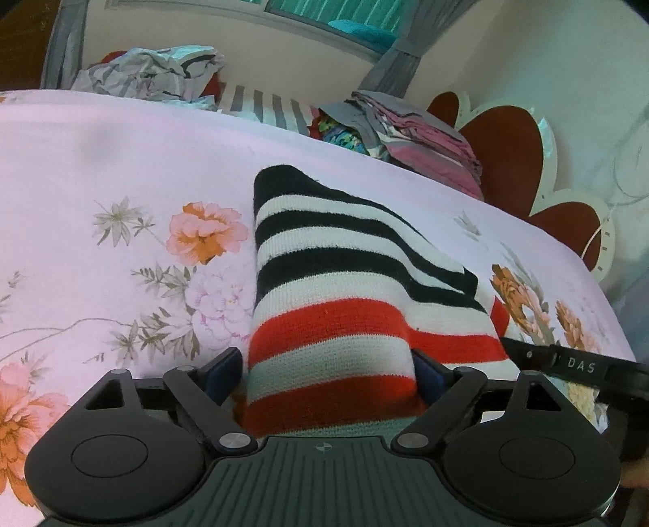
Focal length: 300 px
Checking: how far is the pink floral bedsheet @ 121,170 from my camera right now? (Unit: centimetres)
approx. 19.4 cm
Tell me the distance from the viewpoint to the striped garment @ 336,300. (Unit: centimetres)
approx. 12.9 cm
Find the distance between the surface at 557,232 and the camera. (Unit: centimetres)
approx. 83.4 cm
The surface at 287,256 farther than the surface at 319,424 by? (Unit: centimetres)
approx. 5.0 cm
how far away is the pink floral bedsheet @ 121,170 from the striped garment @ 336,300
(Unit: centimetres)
approx. 20.7 cm
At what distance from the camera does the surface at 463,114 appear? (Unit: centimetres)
approx. 128.6 cm
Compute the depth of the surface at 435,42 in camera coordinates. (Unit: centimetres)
approx. 123.8 cm
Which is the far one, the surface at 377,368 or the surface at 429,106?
the surface at 429,106
